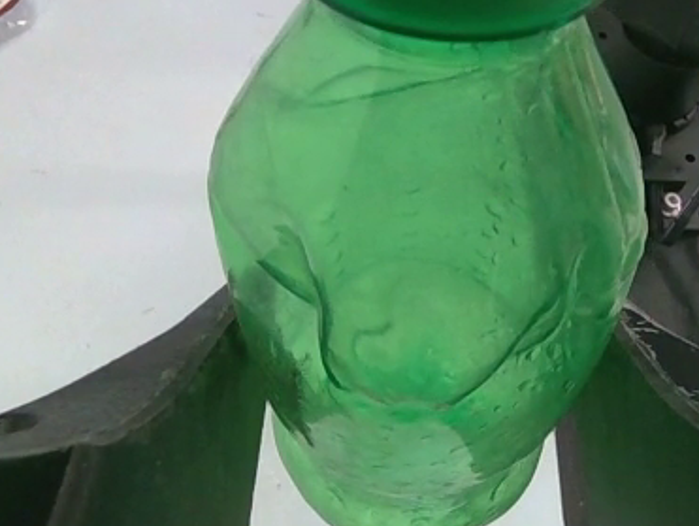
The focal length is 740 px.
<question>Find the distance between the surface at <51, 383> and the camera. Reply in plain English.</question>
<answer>The camera is 38.6 centimetres from the surface at <51, 383>.</answer>
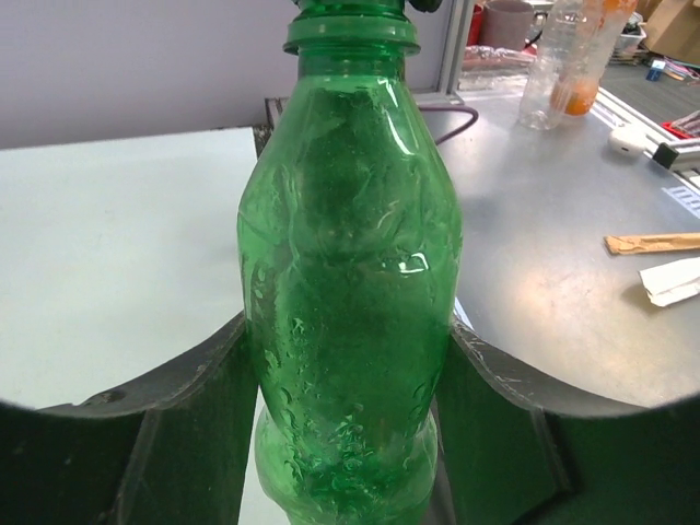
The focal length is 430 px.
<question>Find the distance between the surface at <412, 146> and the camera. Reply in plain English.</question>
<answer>The camera is 9.7 centimetres from the surface at <412, 146>.</answer>
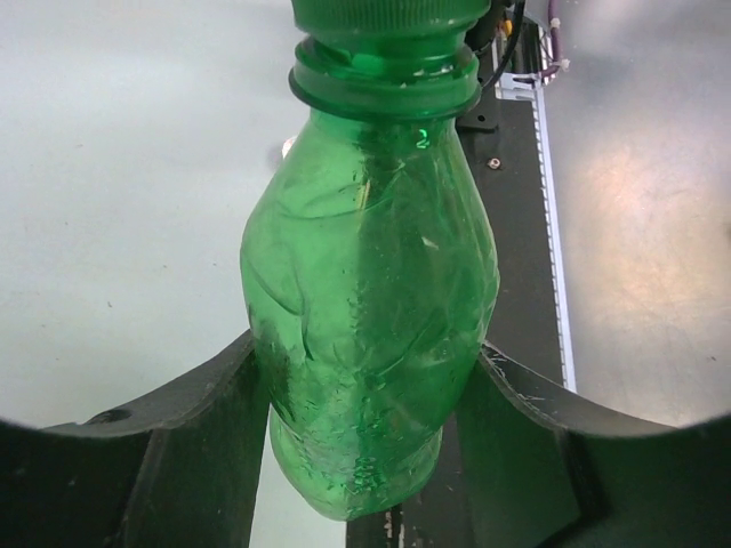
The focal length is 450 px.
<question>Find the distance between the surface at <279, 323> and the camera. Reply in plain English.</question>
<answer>The camera is 9.4 centimetres from the surface at <279, 323>.</answer>
